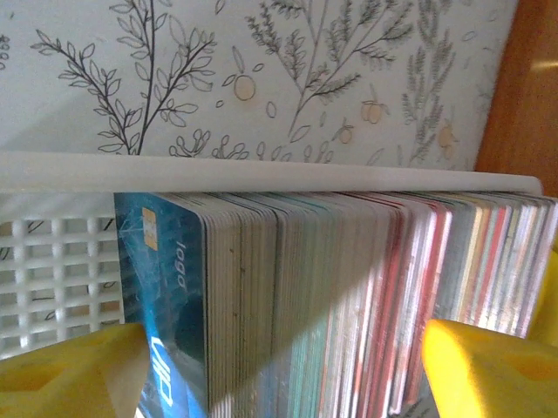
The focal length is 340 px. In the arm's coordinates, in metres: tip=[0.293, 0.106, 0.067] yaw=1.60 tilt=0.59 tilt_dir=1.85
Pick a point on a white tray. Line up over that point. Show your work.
White tray: at (52, 262)
Where the gripper would land: (285, 338)
Gap right in the picture ≈ -0.052 m
Gap up in the picture ≈ 0.016 m
Picture right, in the arm's axes = (cos(yaw), sin(yaw)) = (cos(1.60), sin(1.60)) = (-0.029, 1.000)
Picture up, in the arm's axes = (-sin(yaw), cos(yaw)) = (-1.000, -0.029)
Move = gap right × picture right + gap up × picture up = -0.052 × (-0.029, 1.000) + 0.016 × (-1.000, -0.029) = (-0.014, -0.052) m
Goal = tip + move = (0.293, 0.106) + (-0.014, -0.052) = (0.279, 0.054) m
Length of the move = √((-0.014)² + (-0.052)²) = 0.054 m
Lined up before the move (within 0.02 m)? 0.054 ≥ 0.02, so no
